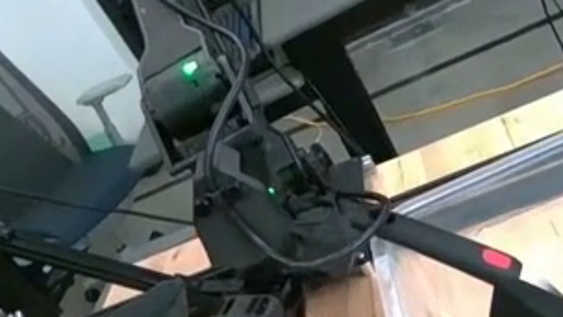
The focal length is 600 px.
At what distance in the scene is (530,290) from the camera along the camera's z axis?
0.10 meters

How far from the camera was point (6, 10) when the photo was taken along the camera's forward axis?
3468 mm

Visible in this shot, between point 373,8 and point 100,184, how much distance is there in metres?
1.69

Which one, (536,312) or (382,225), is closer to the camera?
(536,312)

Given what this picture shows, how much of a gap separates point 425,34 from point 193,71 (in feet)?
10.67

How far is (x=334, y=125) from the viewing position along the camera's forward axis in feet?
3.68

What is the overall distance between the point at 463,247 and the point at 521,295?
31.6 centimetres

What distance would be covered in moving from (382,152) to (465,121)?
1492 mm

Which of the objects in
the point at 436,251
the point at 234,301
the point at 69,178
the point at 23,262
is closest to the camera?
the point at 436,251

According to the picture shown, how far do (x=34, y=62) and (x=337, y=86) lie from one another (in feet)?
9.75

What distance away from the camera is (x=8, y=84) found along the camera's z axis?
106.59 inches

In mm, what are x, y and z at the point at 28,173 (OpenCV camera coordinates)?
(-1050, 64, 2494)

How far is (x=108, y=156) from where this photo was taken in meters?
2.65

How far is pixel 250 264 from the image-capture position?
1.436ft

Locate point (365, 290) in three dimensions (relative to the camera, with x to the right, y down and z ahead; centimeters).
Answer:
(8.8, 13.7, 61.2)

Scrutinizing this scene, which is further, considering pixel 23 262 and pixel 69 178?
pixel 69 178

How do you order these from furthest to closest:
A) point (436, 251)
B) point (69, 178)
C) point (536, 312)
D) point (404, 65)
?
point (404, 65) → point (69, 178) → point (436, 251) → point (536, 312)

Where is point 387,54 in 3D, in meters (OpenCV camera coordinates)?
(0.623, -0.600, 3.520)

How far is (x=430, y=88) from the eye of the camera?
114.69 inches

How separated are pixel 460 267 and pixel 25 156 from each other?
8.095 feet

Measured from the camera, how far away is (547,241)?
0.55 m

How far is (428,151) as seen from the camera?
777mm

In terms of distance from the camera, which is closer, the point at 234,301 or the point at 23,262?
the point at 234,301
